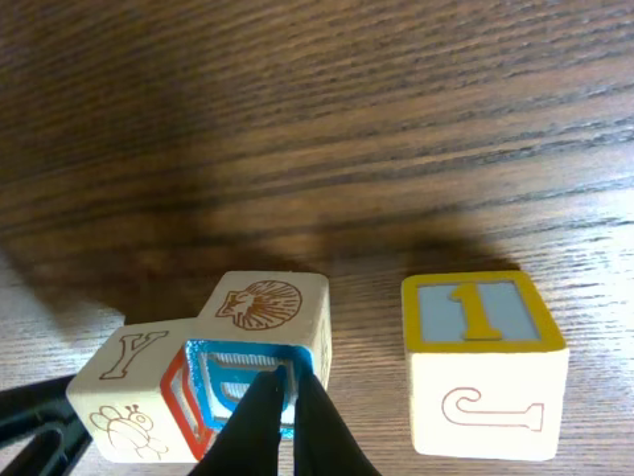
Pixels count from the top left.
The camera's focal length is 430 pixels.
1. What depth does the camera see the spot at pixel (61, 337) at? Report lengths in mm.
It's about 144mm away.
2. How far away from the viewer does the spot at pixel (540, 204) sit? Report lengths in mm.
Approximately 101mm.
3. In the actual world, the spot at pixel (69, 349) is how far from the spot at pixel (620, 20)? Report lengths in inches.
The distance is about 7.0in.
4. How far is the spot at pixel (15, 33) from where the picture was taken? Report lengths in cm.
I'd estimate 10.0cm.
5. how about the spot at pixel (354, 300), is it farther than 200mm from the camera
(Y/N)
N
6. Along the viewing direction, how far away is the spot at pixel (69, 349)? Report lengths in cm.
Its depth is about 14.6cm.
